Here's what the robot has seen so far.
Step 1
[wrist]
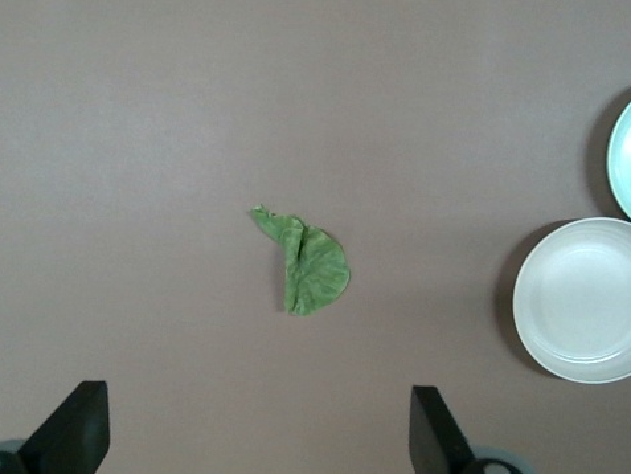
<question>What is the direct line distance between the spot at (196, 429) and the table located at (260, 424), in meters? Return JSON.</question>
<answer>{"estimate_m": 0.080}</answer>
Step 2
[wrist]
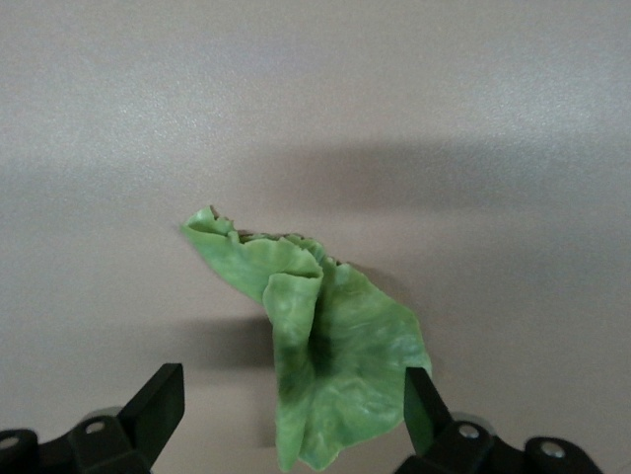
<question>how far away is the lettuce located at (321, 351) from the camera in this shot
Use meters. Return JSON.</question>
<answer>{"estimate_m": 0.190}</answer>
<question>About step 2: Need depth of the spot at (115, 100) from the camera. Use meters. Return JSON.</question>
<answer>{"estimate_m": 0.165}</answer>
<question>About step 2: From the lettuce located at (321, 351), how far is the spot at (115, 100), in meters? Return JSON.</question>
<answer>{"estimate_m": 0.149}</answer>
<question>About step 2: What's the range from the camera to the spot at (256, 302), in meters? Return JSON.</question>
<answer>{"estimate_m": 0.188}</answer>
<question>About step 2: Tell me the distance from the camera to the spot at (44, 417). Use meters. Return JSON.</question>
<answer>{"estimate_m": 0.198}</answer>
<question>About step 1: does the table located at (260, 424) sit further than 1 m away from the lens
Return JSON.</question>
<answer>{"estimate": false}</answer>
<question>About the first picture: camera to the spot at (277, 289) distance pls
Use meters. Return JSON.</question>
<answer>{"estimate_m": 0.630}</answer>
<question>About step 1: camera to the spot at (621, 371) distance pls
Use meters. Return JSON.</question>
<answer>{"estimate_m": 0.630}</answer>
